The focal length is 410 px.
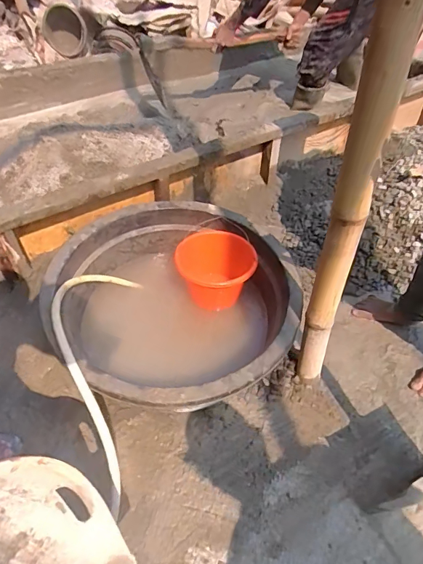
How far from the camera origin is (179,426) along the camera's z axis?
43.83 inches

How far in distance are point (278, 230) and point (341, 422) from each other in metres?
0.730

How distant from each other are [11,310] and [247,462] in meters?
0.876

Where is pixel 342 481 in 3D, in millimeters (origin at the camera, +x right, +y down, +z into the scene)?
(333, 506, 1036)

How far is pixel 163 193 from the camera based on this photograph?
1.379 m

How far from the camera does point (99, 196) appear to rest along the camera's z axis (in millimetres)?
1246

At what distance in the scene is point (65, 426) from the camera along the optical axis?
110.9 cm

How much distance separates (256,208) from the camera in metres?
1.608

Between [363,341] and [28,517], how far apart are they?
3.427 feet

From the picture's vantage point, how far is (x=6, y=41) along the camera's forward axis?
83.45 inches

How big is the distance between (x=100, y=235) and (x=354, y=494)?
97.9 cm

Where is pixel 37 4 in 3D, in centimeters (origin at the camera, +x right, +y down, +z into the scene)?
(-89.7, -142.8, 210.4)

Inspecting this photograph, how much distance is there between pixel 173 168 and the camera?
1313 millimetres

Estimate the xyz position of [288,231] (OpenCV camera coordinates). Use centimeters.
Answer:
(29.1, -19.0, 153.7)

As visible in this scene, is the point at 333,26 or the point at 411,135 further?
the point at 411,135

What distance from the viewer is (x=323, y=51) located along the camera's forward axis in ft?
5.170

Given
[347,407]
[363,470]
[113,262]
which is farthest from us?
[113,262]

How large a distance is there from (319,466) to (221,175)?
103.6 centimetres

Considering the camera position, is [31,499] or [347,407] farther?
[347,407]

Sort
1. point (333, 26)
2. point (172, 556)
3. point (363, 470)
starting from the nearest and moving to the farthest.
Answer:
point (172, 556)
point (363, 470)
point (333, 26)

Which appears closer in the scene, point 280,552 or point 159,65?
point 280,552

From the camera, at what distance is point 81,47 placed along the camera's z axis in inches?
90.24

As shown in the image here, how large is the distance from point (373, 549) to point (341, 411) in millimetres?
333
